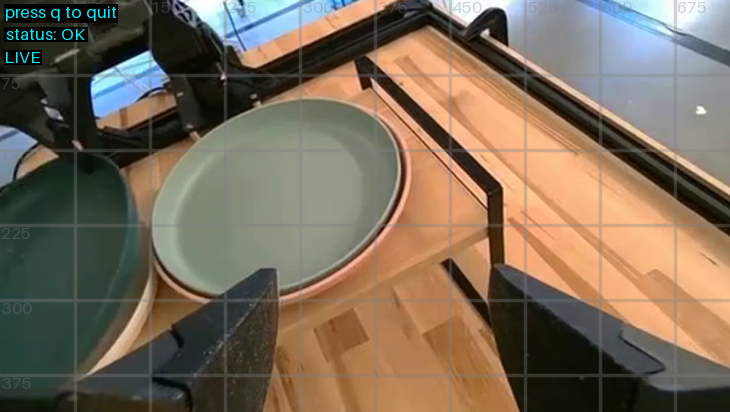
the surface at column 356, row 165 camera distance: 0.366 m.
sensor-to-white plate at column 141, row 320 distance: 0.311 m.
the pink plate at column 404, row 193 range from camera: 0.314 m.
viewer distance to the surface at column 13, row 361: 0.299 m.
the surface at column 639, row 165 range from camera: 0.500 m.
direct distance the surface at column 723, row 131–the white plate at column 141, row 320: 1.955 m.
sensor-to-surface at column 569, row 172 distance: 0.521 m.
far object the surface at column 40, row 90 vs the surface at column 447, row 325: The surface at column 447, row 325.
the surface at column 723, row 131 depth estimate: 1.671 m.
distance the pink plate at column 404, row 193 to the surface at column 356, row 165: 0.065 m.
